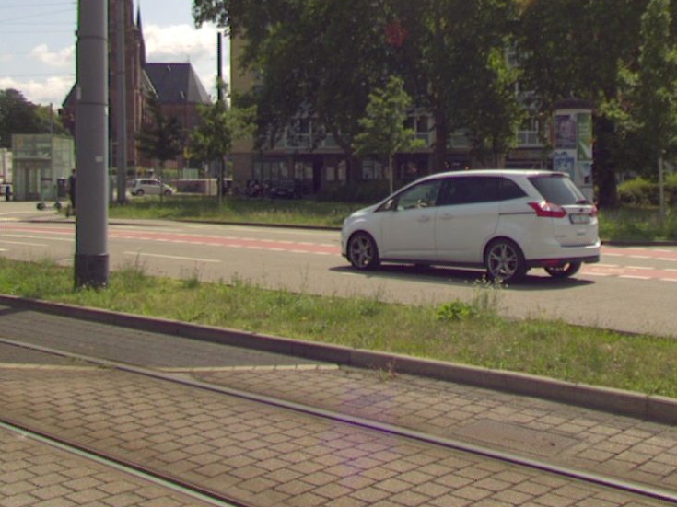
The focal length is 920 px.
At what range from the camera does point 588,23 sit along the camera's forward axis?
35.8 m

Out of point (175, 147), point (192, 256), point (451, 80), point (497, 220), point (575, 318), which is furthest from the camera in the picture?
point (175, 147)

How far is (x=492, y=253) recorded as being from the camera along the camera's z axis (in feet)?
44.2

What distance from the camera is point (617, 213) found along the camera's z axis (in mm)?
12692

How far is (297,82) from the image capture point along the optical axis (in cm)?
5481

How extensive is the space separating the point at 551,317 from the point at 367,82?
4054cm

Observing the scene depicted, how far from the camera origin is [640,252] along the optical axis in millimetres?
13139

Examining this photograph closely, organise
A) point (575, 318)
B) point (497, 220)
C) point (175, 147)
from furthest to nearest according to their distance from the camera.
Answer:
point (175, 147) → point (497, 220) → point (575, 318)

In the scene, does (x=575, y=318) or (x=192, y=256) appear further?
(x=192, y=256)

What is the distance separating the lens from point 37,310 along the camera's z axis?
33.7 feet

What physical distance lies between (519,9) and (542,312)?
31.0 m

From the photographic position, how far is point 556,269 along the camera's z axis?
12.8 metres

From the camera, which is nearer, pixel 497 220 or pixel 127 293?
pixel 127 293

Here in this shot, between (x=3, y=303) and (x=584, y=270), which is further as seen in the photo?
(x=584, y=270)

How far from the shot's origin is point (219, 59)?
5954 cm

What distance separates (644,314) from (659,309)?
379 mm

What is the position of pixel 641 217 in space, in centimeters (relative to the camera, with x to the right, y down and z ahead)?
(439, -52, 1329)

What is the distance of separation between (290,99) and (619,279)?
1670 inches

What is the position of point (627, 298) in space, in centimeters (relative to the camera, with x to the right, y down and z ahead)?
(385, 56, 1235)

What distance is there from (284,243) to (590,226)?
12.7 metres

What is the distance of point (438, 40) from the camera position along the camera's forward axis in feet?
156

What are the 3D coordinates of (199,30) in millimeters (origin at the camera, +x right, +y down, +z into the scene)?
(-8098, -12613, 52548)

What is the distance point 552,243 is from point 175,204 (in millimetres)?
35829
